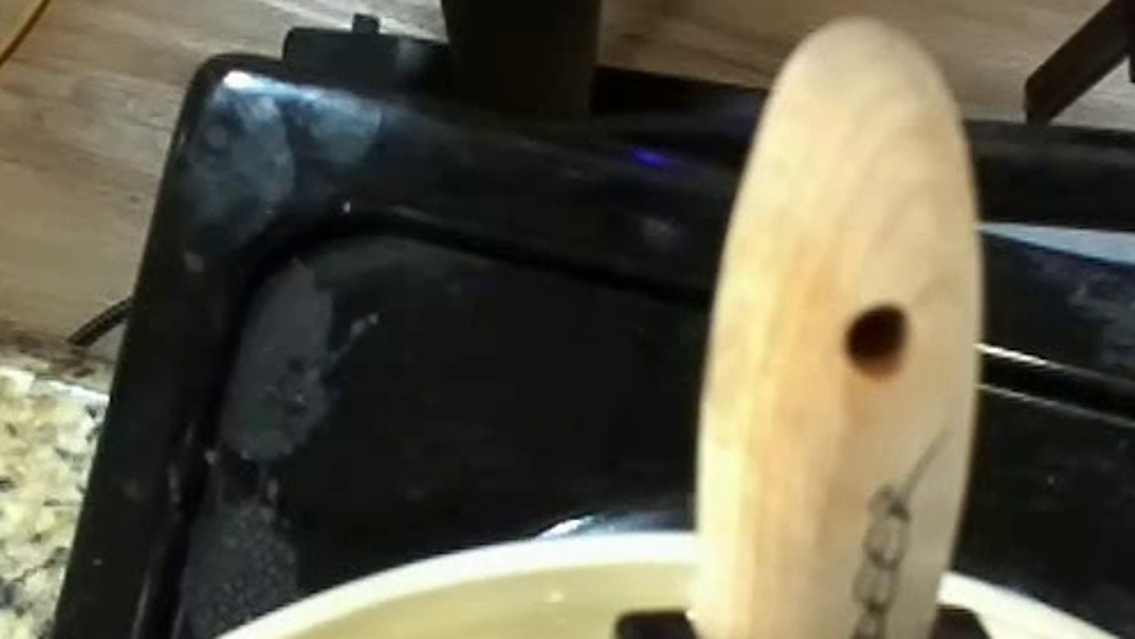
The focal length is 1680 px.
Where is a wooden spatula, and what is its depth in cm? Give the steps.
Pixel: (824, 234)
Edges: (696, 452), (969, 482)
Size in pixels = √((969 - 696)² + (482 - 452)²) = 275 px
Actual size ≈ 2.4 cm
Depth = focal length · actual size / size in pixels = 1680 · 2.4 / 275 = 14.7 cm
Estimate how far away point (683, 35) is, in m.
1.243
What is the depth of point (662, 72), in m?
1.245
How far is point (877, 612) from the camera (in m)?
0.154
